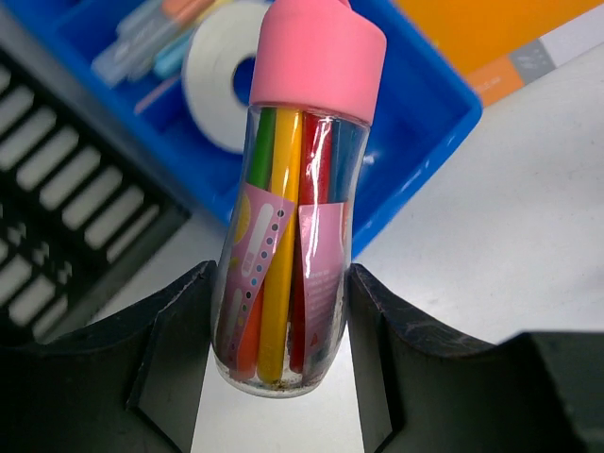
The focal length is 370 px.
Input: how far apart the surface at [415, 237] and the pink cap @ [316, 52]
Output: 26.7 centimetres
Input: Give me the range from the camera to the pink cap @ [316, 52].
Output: 11.1 centimetres
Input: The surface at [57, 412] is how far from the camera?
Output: 5.6 centimetres
